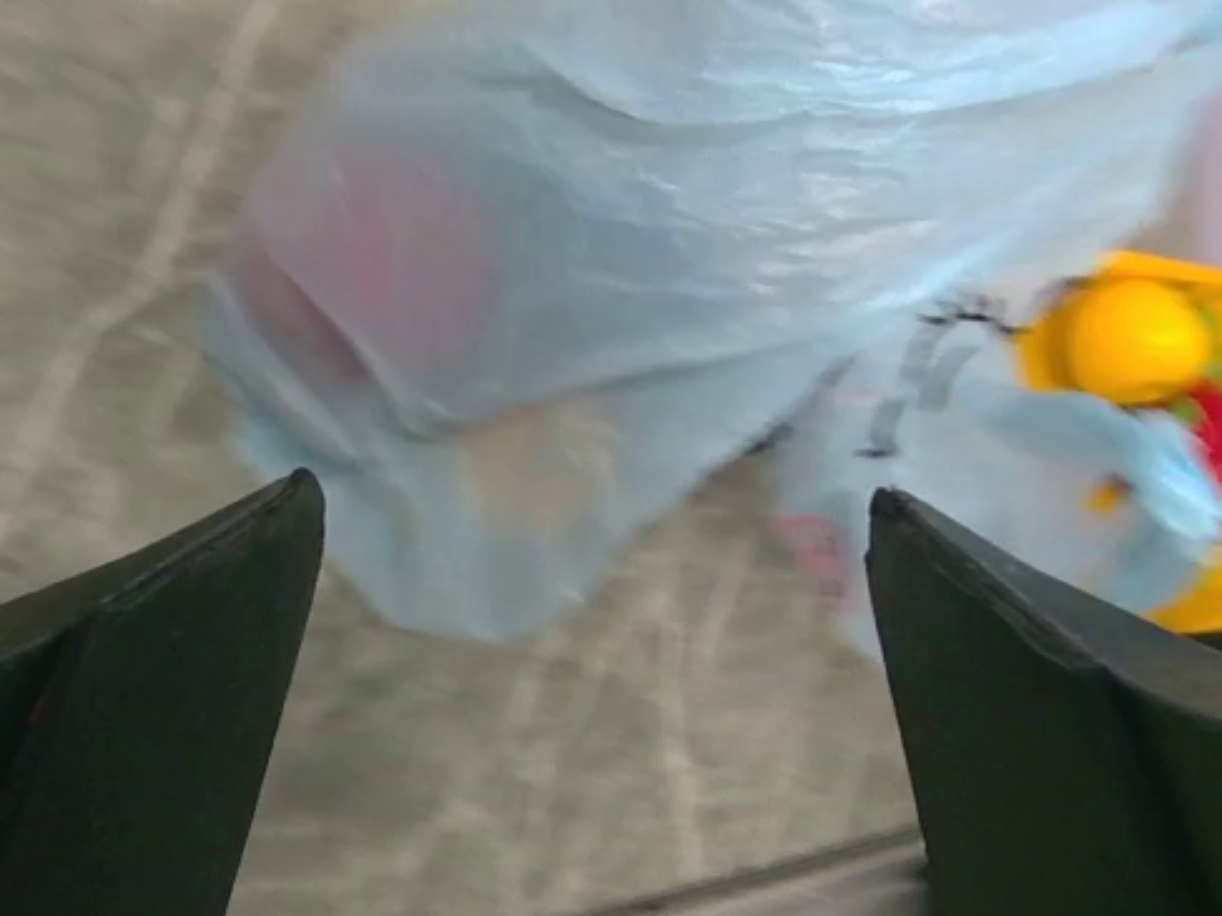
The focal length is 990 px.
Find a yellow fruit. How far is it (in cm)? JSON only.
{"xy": [1140, 345], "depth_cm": 58.6}
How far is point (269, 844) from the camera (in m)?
0.329
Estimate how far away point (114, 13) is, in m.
0.306
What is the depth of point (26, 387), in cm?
29.0
